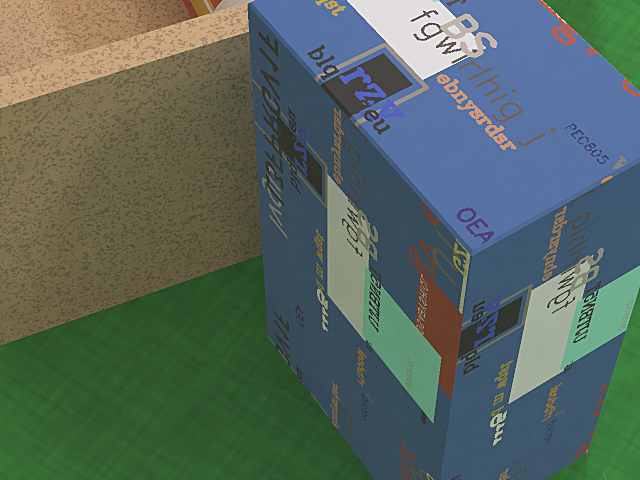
Please report the distance between the lens and the spot at pixel 307,302. (in m) Answer: 0.461 m.
What's the range from the camera to the spot at pixel 246,466, in m? Answer: 0.491 m.
distance from camera to the spot at pixel 499,440, in m? Answer: 0.433 m.
Along the camera's viewing axis, how much farther is the spot at pixel 110,80 than the spot at pixel 585,248, in m? Answer: 0.070 m.
Please report the distance between the lens and the spot at pixel 72,195. (in m) Answer: 0.473 m.
Estimate how far the spot at pixel 499,440 lies from the spot at pixel 433,371 in the physical scene. (in m) Answer: 0.054 m.
What's the distance to the spot at pixel 433,371 from the camera position, in m? Answer: 0.391 m.
